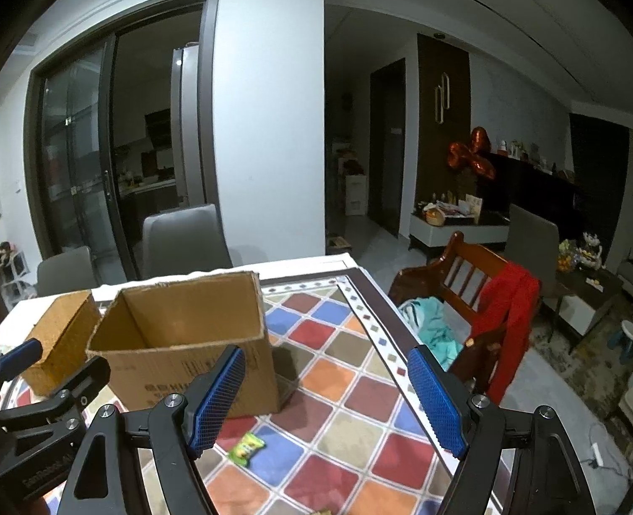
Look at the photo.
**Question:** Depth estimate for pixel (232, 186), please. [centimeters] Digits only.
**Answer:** 132.2

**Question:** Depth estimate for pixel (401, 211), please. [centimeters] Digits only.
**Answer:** 274.1

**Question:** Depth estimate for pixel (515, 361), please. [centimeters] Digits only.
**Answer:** 46.6

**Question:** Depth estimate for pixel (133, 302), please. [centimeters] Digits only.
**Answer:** 33.3

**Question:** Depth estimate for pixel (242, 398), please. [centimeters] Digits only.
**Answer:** 27.3

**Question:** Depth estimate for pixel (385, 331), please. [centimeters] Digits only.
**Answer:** 45.7

